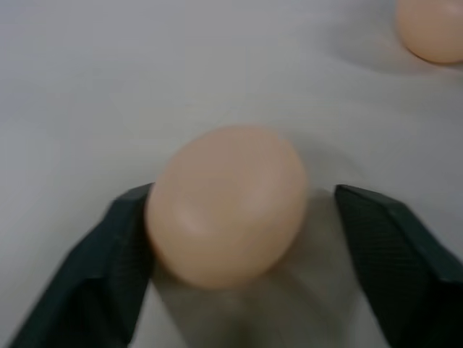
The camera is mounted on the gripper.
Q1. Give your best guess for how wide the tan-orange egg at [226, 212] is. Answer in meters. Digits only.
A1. 0.049

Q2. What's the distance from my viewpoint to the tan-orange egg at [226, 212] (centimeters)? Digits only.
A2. 7.0

